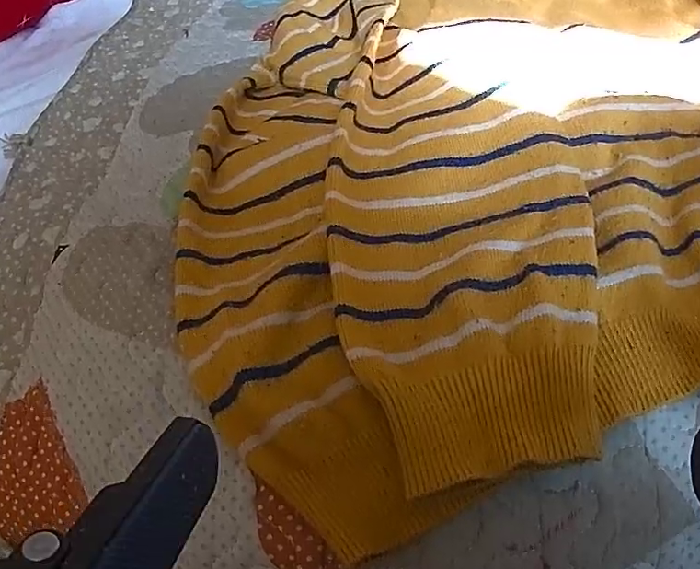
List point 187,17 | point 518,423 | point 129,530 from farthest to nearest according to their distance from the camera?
point 187,17 > point 518,423 > point 129,530

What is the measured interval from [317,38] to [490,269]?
23.8cm

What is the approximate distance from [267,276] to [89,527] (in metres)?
0.169

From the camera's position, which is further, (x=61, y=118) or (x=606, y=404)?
(x=61, y=118)

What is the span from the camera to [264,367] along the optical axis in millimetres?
211

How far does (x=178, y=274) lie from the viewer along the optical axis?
255 mm

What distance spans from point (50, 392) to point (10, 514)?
0.200ft

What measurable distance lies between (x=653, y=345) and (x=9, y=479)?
0.282m

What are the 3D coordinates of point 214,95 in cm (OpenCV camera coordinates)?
(-10.3, -13.6, 39.1)

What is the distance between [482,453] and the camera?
0.176 metres

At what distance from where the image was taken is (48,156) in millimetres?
373

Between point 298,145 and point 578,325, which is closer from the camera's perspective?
point 578,325

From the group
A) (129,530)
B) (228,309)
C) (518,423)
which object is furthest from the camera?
(228,309)

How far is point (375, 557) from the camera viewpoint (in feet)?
0.604

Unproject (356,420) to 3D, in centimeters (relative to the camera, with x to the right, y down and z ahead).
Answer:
(0.1, 4.8, 19.7)

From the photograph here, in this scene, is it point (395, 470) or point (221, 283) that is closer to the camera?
point (395, 470)

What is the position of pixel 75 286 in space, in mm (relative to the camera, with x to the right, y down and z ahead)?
(-143, 3, 269)

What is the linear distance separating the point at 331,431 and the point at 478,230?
104 mm

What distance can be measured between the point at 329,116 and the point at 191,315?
0.146 metres

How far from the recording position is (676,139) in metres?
0.269

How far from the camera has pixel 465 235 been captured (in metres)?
0.235

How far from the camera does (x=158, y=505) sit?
0.088 metres

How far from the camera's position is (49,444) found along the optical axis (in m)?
0.220
